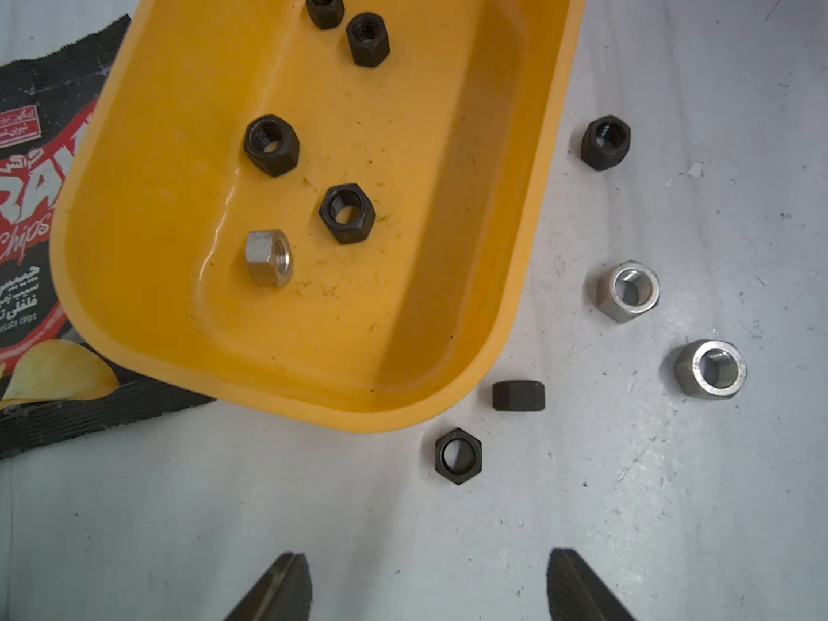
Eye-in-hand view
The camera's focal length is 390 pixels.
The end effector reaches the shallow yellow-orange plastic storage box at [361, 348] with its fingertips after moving 2 cm to the left, 0 cm up and 10 cm forward.
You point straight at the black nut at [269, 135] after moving 7 cm to the left and 9 cm up.
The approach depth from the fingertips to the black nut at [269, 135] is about 16 cm.
